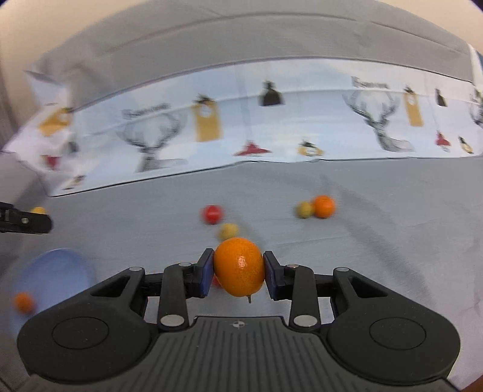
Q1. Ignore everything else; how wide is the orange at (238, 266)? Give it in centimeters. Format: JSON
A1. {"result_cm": 3.5}

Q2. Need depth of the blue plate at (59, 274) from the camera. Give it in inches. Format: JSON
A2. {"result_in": 10.9}

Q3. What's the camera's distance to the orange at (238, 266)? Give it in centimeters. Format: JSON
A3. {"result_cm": 12.2}

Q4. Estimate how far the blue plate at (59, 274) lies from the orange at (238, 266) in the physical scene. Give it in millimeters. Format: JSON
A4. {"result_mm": 353}

